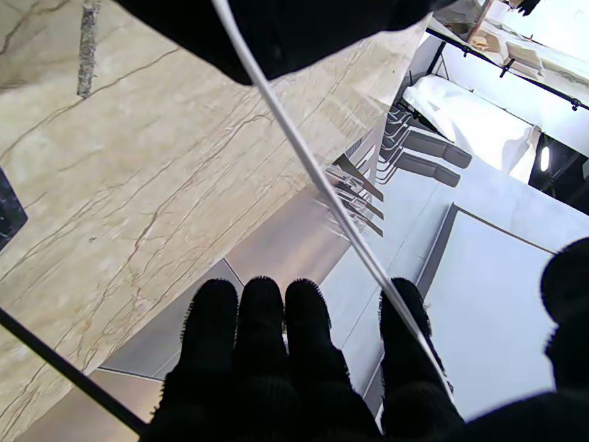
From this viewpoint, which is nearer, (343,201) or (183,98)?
(183,98)

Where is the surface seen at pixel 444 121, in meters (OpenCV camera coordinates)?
(1.697, -1.115, 3.801)

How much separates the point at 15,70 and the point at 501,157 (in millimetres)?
4328

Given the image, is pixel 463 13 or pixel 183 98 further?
pixel 463 13

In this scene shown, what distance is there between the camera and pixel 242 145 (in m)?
0.389

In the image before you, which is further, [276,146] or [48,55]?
[276,146]

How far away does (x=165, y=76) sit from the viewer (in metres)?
0.249

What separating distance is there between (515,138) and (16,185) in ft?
14.930

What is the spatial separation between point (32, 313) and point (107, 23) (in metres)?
0.208

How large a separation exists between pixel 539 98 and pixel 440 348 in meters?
4.486

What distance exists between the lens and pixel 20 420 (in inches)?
12.93

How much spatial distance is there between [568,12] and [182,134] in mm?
4581

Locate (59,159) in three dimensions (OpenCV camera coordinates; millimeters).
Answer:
(-138, -36, 218)

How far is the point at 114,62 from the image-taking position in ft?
0.698

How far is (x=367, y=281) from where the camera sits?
2.109ft

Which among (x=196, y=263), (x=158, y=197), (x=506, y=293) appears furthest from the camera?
(x=506, y=293)

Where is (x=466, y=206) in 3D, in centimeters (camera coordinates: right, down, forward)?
(50.7, -4.3, 98.4)

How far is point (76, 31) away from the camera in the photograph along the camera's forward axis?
187 millimetres

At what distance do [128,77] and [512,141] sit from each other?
448.0cm

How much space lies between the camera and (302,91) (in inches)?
17.27

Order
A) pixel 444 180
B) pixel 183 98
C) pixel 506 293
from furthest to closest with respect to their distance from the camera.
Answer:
pixel 444 180 > pixel 506 293 > pixel 183 98

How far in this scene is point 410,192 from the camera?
96.9 centimetres

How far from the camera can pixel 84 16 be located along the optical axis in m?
0.186
